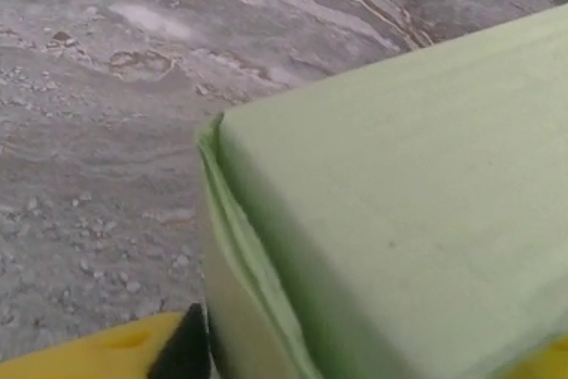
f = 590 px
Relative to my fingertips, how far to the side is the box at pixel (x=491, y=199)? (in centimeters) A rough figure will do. Right: 2 centimetres
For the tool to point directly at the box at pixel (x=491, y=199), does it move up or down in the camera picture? Up
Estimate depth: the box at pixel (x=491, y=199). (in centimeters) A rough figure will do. 8 centimetres
